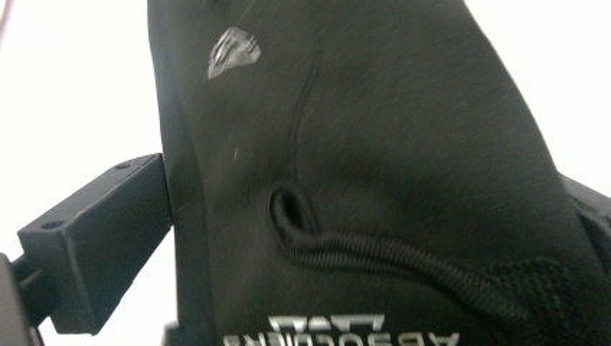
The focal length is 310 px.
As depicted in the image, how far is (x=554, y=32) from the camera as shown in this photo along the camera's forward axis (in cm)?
11.3

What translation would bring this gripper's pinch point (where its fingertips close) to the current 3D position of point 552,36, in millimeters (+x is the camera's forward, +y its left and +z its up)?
(1, -80, 52)

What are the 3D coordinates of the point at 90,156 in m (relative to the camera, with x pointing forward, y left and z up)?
(0.115, 0.080, 0.006)

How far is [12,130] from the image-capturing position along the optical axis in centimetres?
12.1

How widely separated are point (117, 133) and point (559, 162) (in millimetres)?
156

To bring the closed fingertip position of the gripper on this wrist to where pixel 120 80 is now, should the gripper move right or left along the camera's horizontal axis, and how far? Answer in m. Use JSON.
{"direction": "left", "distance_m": 0.084}

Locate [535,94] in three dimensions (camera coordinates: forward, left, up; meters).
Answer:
(0.108, -0.080, 0.027)

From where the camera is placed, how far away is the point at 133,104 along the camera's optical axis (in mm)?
119

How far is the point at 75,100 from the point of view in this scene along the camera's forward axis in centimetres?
12.3

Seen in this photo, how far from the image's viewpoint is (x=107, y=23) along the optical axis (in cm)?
13.2

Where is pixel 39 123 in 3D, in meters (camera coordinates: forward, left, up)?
(0.121, 0.104, 0.020)

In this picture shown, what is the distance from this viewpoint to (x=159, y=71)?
101mm

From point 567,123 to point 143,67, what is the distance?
0.150m

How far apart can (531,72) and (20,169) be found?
0.622ft

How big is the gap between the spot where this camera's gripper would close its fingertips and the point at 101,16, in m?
0.122

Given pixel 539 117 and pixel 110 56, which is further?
pixel 110 56

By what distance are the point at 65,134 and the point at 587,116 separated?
18.7 cm

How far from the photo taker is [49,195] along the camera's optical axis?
0.360 feet

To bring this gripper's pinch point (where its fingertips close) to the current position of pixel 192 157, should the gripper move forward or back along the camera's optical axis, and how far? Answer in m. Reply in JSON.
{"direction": "back", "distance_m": 0.020}

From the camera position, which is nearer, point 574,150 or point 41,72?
point 574,150

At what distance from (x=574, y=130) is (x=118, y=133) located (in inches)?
6.33

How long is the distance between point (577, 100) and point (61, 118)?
0.189 metres

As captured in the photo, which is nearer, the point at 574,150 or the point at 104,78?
the point at 574,150

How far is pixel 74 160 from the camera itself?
0.115 m

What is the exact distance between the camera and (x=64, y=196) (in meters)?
0.105
